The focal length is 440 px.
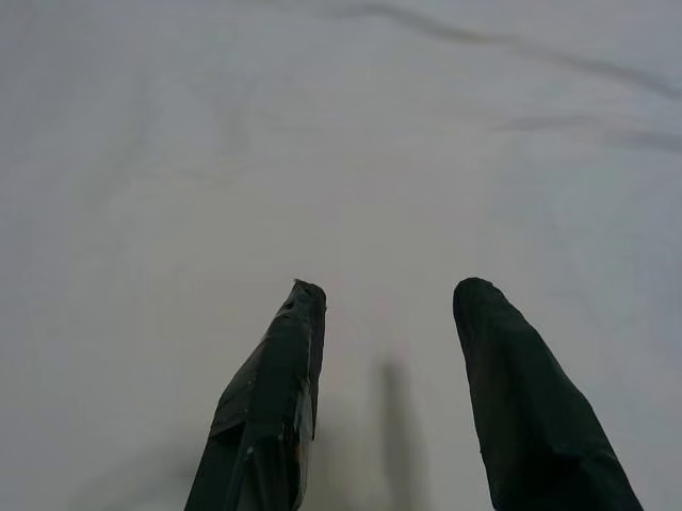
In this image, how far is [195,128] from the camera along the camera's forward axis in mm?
325

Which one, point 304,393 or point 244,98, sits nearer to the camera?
point 304,393

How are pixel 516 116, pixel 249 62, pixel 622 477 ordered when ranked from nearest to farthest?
pixel 622 477 → pixel 516 116 → pixel 249 62

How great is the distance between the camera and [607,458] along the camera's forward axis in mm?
60

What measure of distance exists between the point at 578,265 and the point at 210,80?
0.31 metres

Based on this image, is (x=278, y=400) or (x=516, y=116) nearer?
(x=278, y=400)

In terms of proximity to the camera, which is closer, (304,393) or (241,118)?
(304,393)

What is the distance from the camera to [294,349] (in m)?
0.07

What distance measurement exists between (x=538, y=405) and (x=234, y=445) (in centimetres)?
4.6

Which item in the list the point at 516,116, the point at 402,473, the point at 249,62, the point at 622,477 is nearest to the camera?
the point at 622,477

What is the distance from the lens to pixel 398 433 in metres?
0.18

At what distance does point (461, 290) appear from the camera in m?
0.10

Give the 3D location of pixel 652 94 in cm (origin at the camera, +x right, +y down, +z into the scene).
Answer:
(20.7, -10.8, 28.9)

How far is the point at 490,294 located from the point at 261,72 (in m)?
0.32

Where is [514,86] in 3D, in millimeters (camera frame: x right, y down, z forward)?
(122, -121, 311)

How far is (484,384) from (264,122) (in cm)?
28.0

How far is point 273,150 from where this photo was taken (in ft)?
0.98

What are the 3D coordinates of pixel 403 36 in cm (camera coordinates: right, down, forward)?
(5.0, -18.4, 36.5)

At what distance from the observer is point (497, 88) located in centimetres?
31.1

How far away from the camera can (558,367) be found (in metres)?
0.07

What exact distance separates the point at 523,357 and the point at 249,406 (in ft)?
0.15

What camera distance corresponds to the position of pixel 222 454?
0.06 metres

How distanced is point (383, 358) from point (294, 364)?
13.4 cm
